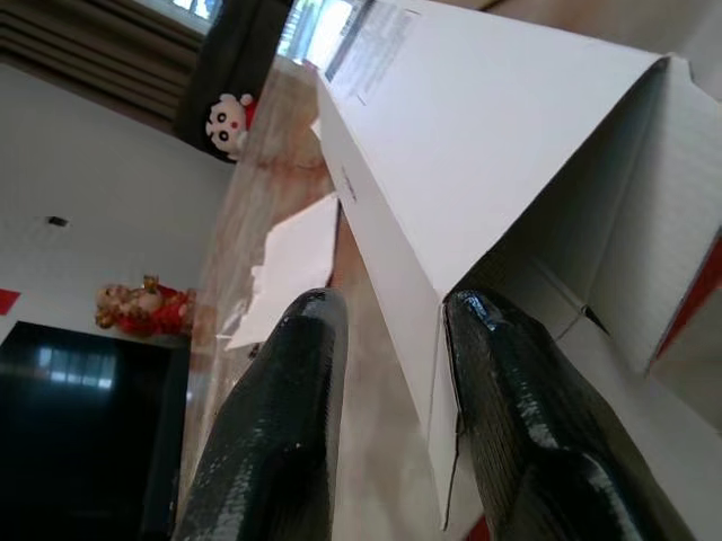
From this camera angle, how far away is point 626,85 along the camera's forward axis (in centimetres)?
7.9

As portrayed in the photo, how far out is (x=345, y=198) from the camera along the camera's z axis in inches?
9.09

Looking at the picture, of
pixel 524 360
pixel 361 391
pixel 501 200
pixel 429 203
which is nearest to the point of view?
pixel 524 360

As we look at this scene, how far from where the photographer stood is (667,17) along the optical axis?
9.4cm

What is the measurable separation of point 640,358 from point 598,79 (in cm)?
5.5

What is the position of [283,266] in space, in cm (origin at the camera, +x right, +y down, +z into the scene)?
(-5.8, -0.3, 32.3)

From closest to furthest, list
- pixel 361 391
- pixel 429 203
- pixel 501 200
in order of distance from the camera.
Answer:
pixel 501 200 < pixel 429 203 < pixel 361 391

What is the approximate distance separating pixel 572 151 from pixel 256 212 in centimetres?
49.1

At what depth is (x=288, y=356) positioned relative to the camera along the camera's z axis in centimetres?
6.9

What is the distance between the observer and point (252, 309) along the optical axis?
32.7 cm

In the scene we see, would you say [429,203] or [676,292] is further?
[429,203]

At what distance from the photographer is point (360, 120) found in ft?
0.645

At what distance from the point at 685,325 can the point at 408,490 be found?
0.337 feet

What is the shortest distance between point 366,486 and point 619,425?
0.139 metres

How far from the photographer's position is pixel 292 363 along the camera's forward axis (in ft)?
0.220

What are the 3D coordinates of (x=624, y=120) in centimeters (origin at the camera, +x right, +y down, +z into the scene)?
(4.8, -2.8, 8.3)

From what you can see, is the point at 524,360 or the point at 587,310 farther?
the point at 587,310

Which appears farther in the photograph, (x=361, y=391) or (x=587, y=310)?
(x=361, y=391)

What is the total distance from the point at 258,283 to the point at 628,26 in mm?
291

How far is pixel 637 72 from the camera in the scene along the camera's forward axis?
3.11 inches

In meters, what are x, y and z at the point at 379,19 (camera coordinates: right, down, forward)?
(0.007, -0.125, 0.225)

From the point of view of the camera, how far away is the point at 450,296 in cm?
8.9
